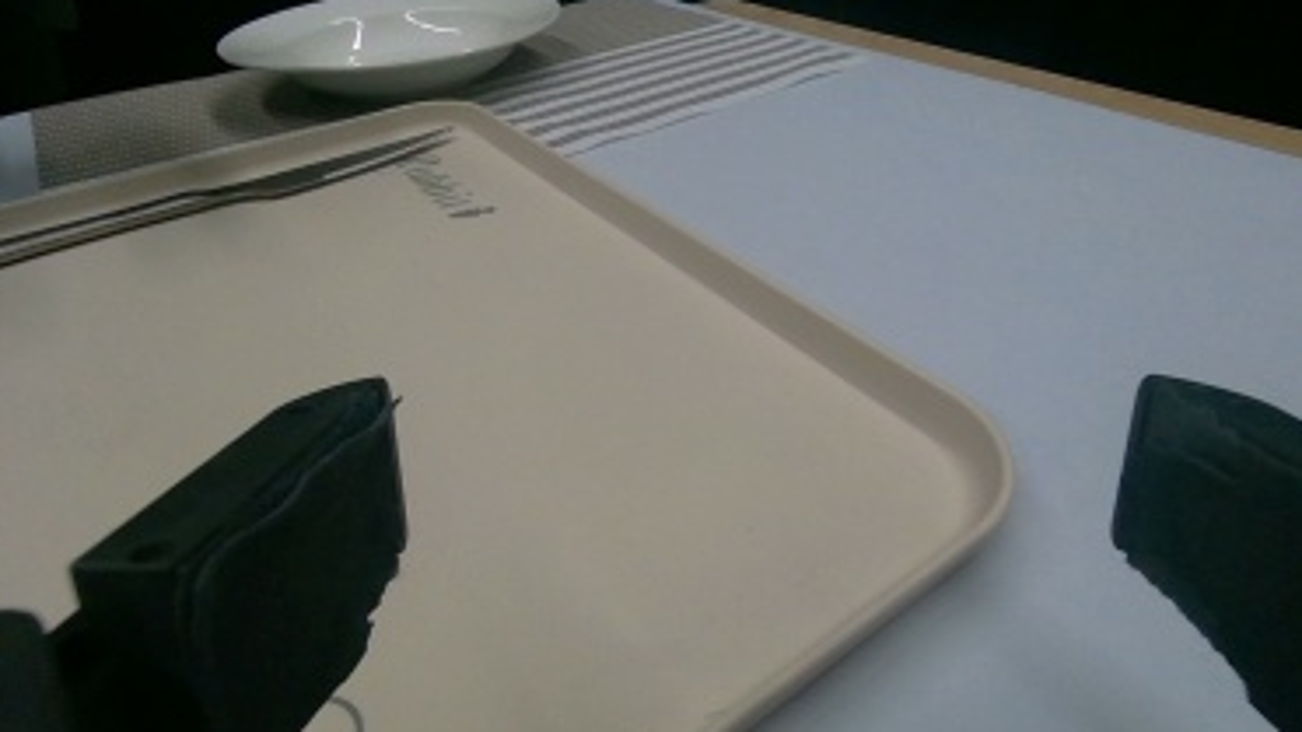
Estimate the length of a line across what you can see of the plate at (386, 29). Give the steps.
Physical span ≈ 18.5 cm
Edges: (226, 60), (543, 28)
Span in pixels = √((543 − 226)² + (60 − 28)²) = 319 px
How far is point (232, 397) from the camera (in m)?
0.234
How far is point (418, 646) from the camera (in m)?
0.161
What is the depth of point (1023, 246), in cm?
28.9
